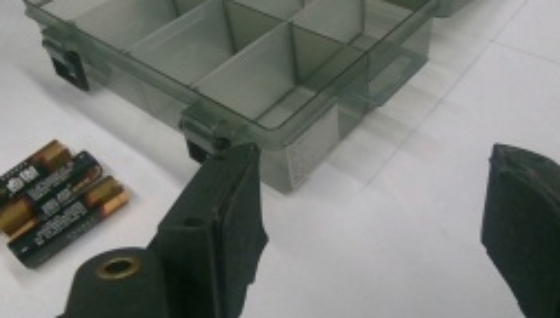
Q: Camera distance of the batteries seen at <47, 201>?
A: 0.225 meters.
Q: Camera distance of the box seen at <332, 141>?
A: 0.224 meters.
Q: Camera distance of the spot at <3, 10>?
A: 0.367 meters.
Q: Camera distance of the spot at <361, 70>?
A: 0.211 meters.
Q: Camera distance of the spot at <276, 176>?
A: 0.213 meters.
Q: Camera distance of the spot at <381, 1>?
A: 0.273 meters.
